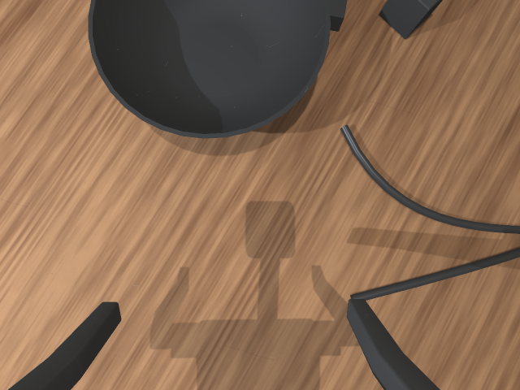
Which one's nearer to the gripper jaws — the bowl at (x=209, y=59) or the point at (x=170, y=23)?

The bowl.

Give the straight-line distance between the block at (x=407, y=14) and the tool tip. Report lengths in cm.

Roughly 24.7 centimeters.

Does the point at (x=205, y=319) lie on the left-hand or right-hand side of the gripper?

Left.

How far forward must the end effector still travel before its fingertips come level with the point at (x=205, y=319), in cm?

Roughly 7.4 centimeters.

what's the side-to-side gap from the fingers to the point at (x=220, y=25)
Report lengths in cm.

2.1 centimeters left.

